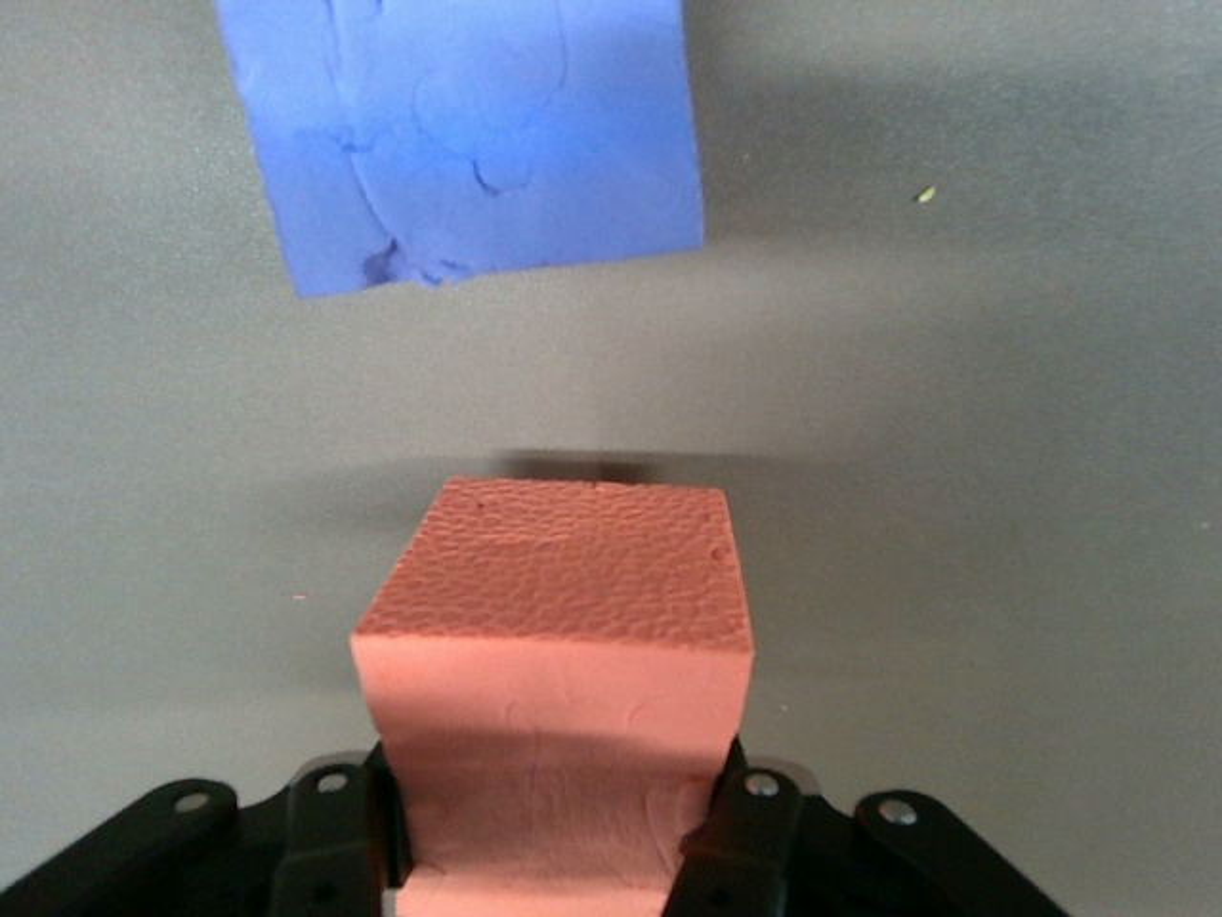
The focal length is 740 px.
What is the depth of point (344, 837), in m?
0.10
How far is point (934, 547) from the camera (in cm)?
18.8
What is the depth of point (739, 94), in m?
0.15
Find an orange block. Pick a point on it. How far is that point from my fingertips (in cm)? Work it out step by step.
Where the fingertips would meet: at (570, 746), depth: about 16.4 cm
Orange block: at (554, 640), depth: about 10.8 cm
Ahead = object depth - fingertip depth = 10.8 - 16.4 = -5.6 cm
Right of the fingertips: about 0.1 cm
Down from the fingertips: about -3.7 cm
Distance = sqrt(ahead^2 + right^2 + down^2) = sqrt((-5.6)^2 + 0.1^2 + (-3.7)^2) = 6.7 cm
